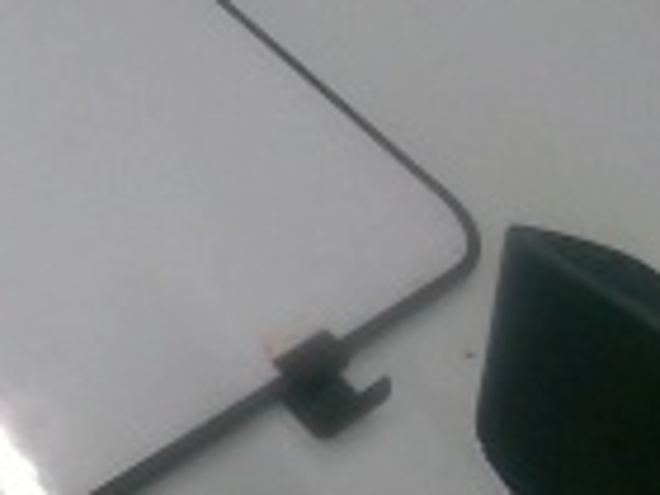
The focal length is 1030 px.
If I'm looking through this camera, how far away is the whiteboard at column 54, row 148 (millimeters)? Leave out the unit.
221
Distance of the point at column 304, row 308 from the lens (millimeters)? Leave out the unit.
219
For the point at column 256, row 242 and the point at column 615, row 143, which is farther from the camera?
point at column 615, row 143
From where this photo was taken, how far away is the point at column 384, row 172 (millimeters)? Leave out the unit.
263
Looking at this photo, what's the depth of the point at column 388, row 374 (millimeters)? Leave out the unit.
221
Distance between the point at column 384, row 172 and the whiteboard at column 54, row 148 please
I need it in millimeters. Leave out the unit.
84
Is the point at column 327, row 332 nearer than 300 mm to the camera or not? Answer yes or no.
yes
